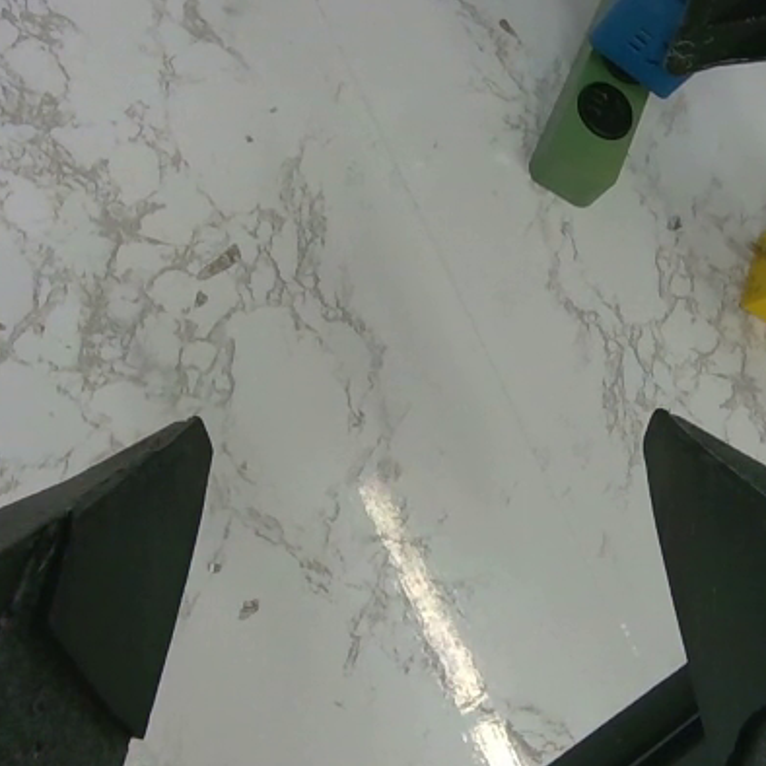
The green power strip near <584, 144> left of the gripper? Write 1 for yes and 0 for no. 0
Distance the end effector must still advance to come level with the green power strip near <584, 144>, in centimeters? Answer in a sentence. Along where the gripper points, the separation between its tips and the green power strip near <584, 144> is 28.7 centimeters.
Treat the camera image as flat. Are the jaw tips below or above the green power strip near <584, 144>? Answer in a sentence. In the camera image, the jaw tips are below the green power strip near <584, 144>.
